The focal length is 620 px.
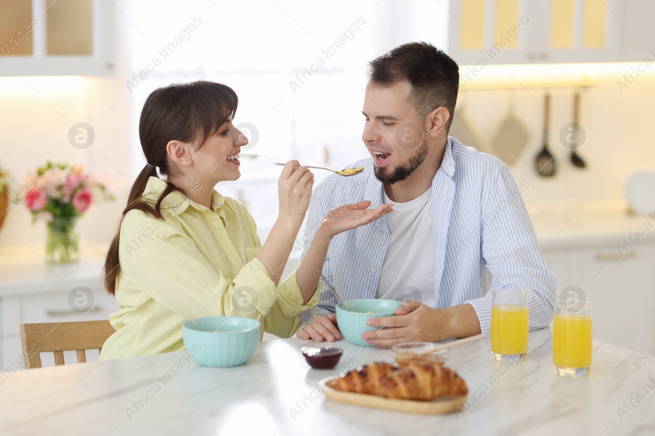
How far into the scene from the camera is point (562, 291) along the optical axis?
3023 mm

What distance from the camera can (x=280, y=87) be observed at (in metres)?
3.18

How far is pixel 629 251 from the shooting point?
321 centimetres

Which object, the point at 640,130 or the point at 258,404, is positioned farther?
the point at 640,130

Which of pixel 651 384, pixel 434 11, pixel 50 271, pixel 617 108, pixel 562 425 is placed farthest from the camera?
pixel 617 108

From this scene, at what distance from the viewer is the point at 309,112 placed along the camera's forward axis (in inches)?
128

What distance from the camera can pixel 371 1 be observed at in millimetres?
3299

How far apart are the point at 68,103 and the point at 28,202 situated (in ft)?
1.91

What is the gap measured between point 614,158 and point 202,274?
3252 mm

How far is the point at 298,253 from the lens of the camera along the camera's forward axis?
2.94 meters

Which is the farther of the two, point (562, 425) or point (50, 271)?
point (50, 271)

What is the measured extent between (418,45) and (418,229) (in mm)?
561

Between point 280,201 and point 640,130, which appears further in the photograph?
point 640,130

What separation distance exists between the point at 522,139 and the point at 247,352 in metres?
2.85

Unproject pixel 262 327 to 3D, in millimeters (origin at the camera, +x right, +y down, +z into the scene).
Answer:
(-165, 278, 1587)

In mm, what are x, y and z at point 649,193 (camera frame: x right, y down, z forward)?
(1938, -148, 3750)

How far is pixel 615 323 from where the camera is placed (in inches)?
130

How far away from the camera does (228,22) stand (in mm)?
3061

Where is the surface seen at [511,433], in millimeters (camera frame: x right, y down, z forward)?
(270, 316, 915)

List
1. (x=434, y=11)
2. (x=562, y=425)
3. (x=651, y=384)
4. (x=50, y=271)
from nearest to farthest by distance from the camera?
(x=562, y=425), (x=651, y=384), (x=50, y=271), (x=434, y=11)

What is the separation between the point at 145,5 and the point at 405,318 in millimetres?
2187

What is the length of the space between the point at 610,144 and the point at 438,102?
2.35 metres

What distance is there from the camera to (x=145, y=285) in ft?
4.53
